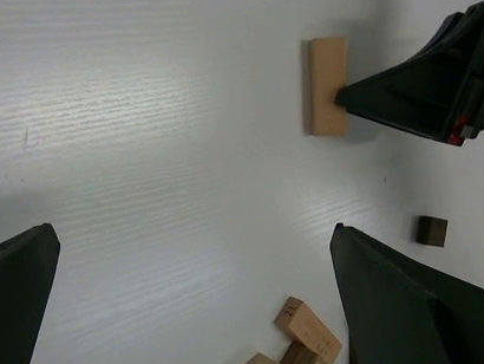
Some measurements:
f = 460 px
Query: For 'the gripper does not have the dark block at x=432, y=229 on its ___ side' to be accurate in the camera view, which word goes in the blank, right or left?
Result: left
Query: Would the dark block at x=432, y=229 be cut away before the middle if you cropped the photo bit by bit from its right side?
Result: yes
